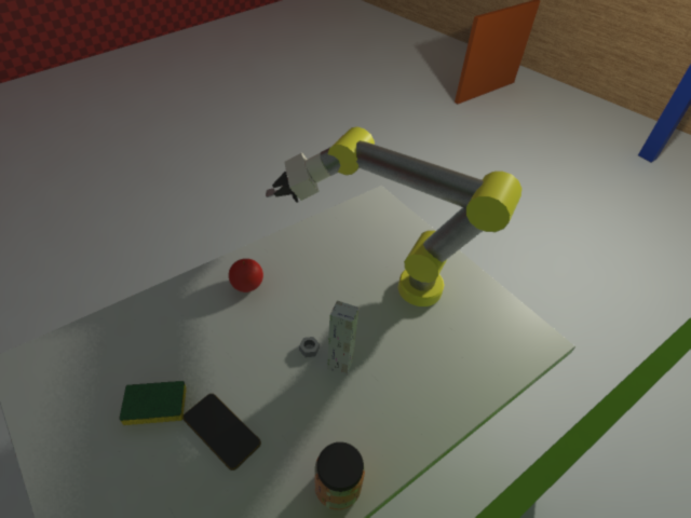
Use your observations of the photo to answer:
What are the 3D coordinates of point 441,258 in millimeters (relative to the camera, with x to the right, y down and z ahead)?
(209, -1, 1075)

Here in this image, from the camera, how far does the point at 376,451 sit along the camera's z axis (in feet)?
3.077

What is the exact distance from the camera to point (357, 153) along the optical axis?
1.142m

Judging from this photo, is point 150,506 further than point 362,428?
No

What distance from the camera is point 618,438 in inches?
66.45

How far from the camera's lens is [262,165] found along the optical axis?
2.638 metres

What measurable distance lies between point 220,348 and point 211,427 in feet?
0.608

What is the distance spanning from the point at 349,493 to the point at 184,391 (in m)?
0.391

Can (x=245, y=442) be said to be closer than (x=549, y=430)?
Yes

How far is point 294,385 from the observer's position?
102.3 cm

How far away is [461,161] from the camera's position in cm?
276.1

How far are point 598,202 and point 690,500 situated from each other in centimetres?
148.5

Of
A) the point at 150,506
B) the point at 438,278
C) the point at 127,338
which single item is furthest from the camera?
the point at 438,278

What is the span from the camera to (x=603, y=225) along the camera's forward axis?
245.1 cm

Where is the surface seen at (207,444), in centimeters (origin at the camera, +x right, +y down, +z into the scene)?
(-25.8, 34.7, 92.3)

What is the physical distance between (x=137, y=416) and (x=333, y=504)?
0.403 m

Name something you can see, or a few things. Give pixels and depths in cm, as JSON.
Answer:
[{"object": "nut", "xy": [309, 342], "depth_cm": 108.7}, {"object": "jar", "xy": [339, 475], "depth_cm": 80.5}, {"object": "sponge", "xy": [153, 403], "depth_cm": 95.2}, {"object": "phone", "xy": [221, 431], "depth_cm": 94.1}]

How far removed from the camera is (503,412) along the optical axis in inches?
68.17
